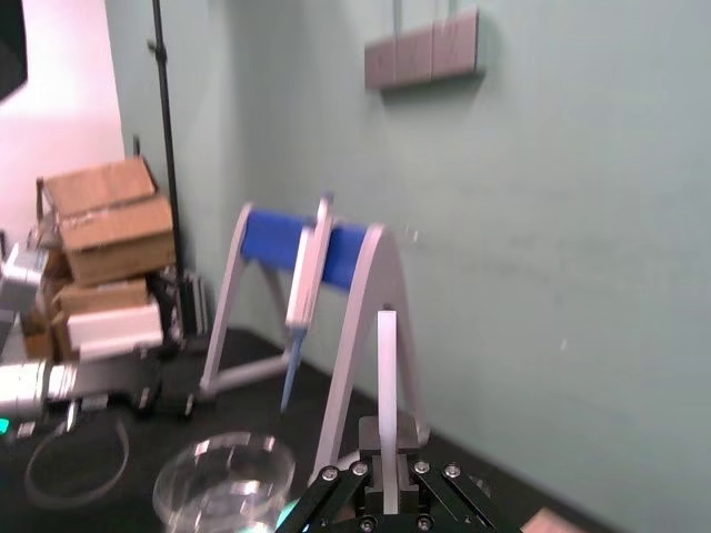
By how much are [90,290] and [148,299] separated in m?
0.20

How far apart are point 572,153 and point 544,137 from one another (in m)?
0.05

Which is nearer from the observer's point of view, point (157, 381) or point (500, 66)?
point (157, 381)

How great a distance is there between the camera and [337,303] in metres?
1.10

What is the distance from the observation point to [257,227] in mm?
613

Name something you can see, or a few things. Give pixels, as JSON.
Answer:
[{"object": "rod", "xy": [384, 365]}]

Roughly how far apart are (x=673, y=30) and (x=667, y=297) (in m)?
0.33

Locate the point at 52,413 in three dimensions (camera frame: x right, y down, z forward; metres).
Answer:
(-0.288, 0.132, 0.407)

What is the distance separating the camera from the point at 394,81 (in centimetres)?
81.8

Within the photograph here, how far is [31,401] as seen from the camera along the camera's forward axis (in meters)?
0.39

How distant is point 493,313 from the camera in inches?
30.62

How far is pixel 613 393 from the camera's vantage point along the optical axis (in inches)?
25.38

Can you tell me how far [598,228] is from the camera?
62.7 centimetres

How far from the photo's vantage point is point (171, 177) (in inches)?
44.88

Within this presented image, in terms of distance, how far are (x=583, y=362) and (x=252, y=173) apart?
104.8 cm

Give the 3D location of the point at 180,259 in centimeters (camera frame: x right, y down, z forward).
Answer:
(-51.3, -4.1, 124.7)

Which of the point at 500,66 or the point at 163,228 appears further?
the point at 163,228

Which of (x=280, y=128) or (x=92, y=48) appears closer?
(x=280, y=128)
